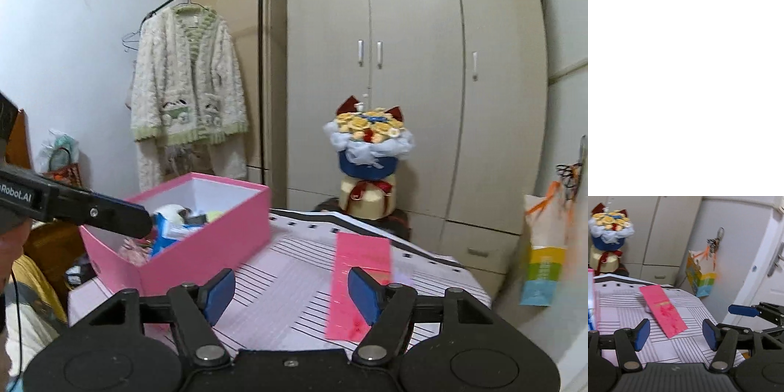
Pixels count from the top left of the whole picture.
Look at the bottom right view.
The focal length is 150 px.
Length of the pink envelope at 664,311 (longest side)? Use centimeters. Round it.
18cm.

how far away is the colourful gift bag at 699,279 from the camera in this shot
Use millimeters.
874mm.

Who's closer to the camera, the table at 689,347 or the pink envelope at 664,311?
The table.

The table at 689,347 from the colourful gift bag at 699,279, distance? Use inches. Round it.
21in.

